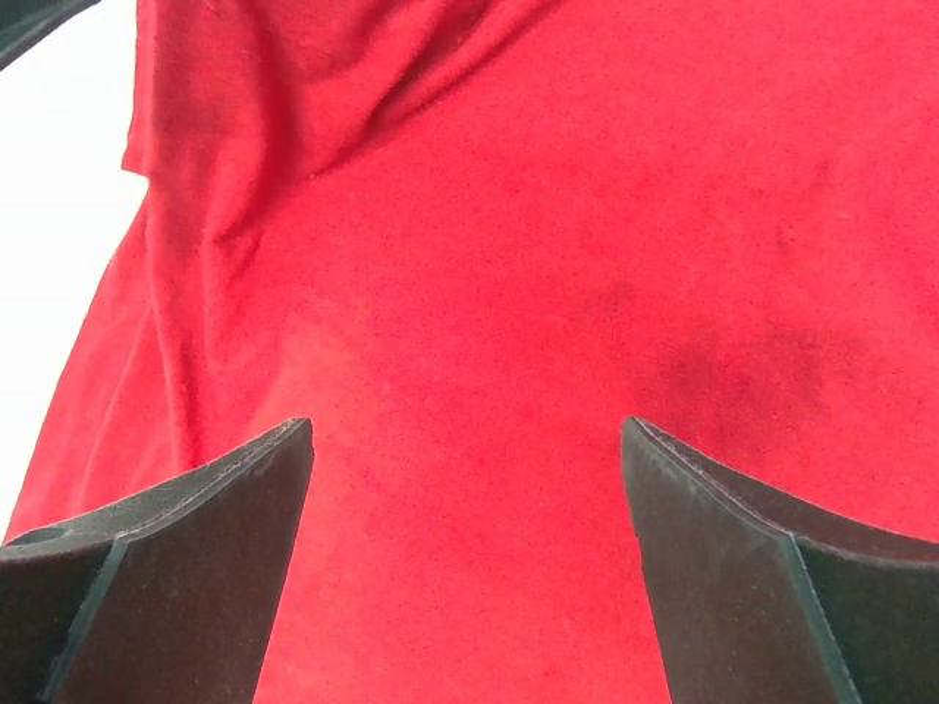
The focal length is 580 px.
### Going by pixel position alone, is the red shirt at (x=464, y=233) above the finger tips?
Yes

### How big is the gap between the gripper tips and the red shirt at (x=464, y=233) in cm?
Approx. 11.8cm

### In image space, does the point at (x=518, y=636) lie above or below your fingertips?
Below

